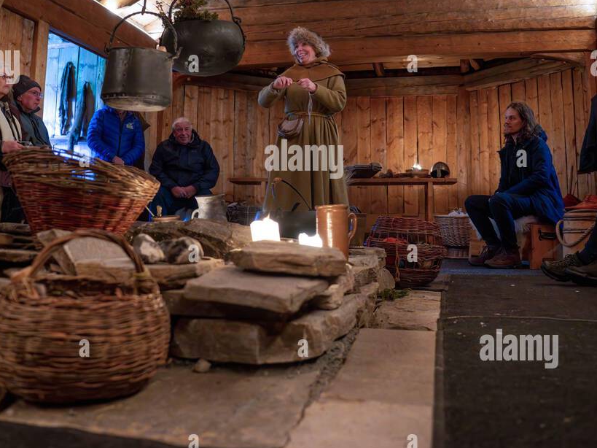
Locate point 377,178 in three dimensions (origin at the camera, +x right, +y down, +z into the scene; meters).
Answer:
(1.04, -0.60, 7.23)

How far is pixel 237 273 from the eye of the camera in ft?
6.02

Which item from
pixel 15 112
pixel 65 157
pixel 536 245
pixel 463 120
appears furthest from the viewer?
pixel 463 120

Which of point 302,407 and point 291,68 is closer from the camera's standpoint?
point 302,407

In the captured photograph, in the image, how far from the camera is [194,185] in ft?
17.8

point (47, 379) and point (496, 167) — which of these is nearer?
point (47, 379)

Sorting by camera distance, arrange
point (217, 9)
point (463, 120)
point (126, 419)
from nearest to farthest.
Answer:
1. point (126, 419)
2. point (217, 9)
3. point (463, 120)

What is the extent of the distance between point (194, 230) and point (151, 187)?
25 cm

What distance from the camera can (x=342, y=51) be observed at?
6.55 meters

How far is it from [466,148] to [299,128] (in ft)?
18.5

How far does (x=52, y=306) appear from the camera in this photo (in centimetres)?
128

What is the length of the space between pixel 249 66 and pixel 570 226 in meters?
4.32

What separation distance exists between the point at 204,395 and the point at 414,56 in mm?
5670

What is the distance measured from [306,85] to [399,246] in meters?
1.18

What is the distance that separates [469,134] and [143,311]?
7.85 metres

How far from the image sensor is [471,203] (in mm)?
5531

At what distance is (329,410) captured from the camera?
1.29 meters

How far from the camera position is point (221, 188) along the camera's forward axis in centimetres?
823

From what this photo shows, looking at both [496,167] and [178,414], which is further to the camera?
[496,167]

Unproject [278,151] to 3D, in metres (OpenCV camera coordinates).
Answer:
(-0.12, -0.47, 3.52)

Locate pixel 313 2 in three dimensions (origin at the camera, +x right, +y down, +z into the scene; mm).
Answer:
(189, -2724, 6680)

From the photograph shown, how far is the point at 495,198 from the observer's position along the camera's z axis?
16.7 ft

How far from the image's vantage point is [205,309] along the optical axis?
5.56ft
